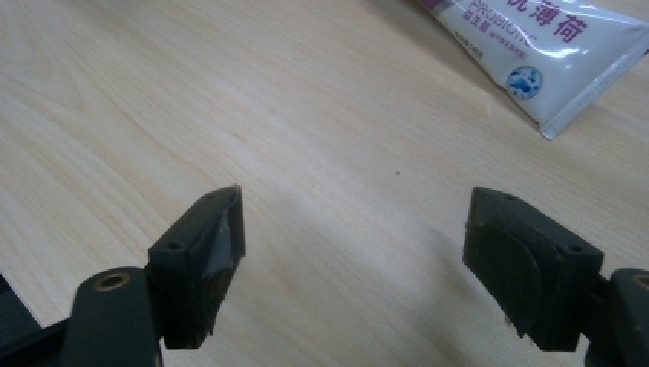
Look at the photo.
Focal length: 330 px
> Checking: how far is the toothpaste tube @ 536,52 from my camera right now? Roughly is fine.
The range from the camera to the toothpaste tube @ 536,52 is 125 millimetres.
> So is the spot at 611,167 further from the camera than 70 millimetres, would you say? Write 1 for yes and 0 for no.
1
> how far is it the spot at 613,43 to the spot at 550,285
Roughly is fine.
Between the spot at 613,43 and the spot at 550,285, the distance is 103 millimetres.
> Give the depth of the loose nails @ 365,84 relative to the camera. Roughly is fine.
I'd need a view that shows the loose nails, and this one doesn't.
